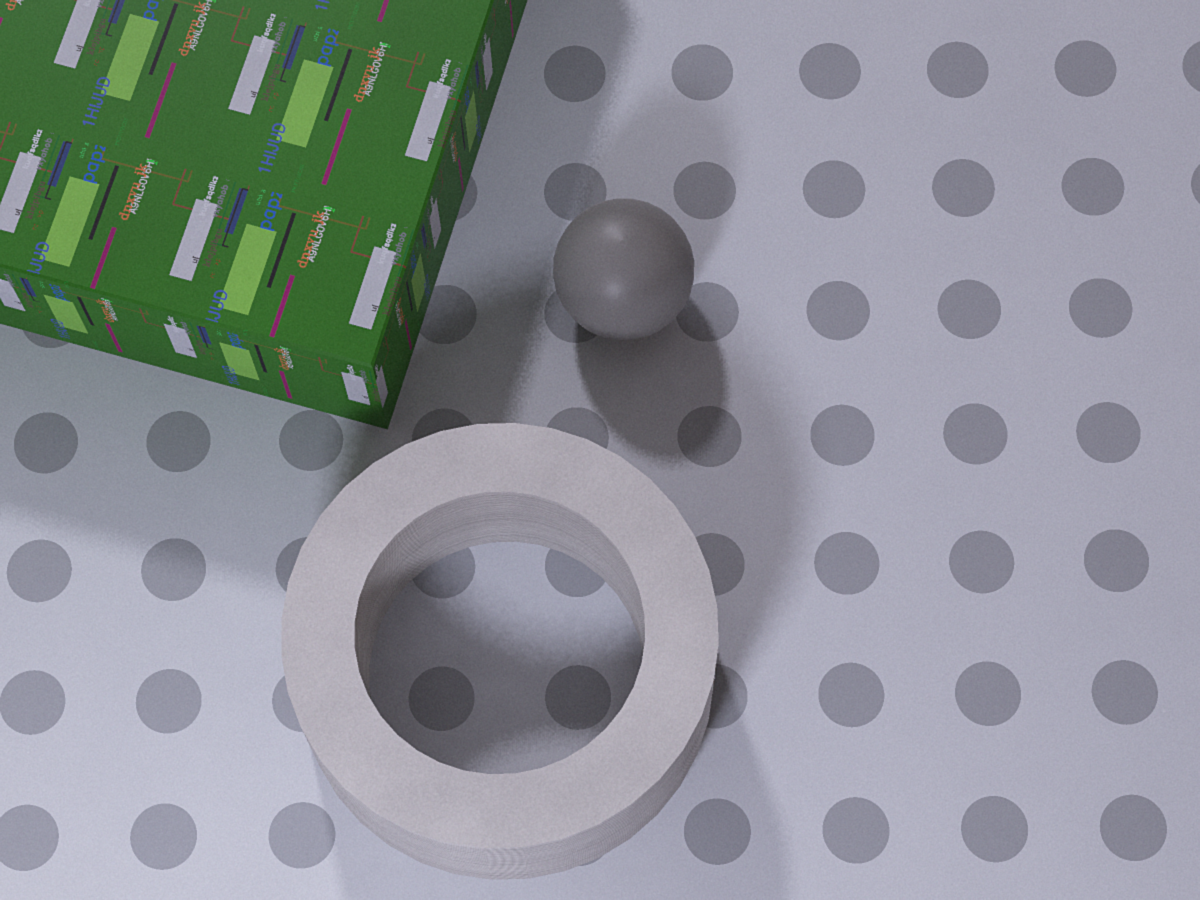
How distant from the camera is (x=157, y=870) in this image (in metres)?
0.804

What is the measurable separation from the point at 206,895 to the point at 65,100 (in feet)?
0.723

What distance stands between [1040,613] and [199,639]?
23.3cm

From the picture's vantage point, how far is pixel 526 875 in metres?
0.798

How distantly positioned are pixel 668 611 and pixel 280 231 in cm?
14.8

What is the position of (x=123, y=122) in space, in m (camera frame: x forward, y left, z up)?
(0.813, 0.130, 0.090)

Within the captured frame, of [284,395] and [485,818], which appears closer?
[485,818]

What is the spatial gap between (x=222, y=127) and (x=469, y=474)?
0.392 ft

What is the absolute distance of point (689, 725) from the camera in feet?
2.514

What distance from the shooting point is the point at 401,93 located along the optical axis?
81.5cm

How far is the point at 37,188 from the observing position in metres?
0.807

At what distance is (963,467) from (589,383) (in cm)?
10.8

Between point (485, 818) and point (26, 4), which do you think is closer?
point (485, 818)

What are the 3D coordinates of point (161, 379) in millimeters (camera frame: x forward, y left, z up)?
(847, 125, 20)

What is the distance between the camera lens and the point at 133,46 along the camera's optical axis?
0.820 meters

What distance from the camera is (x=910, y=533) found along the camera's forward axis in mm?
832

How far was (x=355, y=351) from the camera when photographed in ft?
2.599

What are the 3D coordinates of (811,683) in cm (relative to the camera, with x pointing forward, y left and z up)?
(81.9, -5.8, -6.4)

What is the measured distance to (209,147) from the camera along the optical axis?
2.659ft

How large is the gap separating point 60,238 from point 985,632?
10.83 inches
